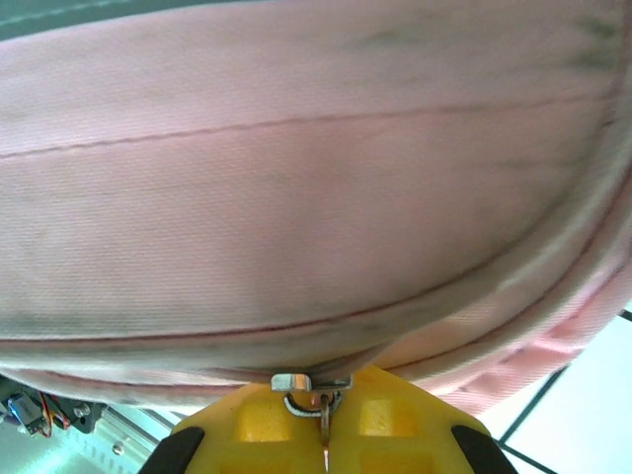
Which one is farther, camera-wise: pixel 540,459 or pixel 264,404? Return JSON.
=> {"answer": "pixel 540,459"}
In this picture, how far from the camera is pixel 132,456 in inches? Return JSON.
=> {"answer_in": 13.9}
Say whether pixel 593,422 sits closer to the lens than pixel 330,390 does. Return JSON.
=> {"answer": false}
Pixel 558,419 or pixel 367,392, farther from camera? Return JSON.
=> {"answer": "pixel 558,419"}
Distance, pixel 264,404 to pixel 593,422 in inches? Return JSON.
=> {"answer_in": 8.1}
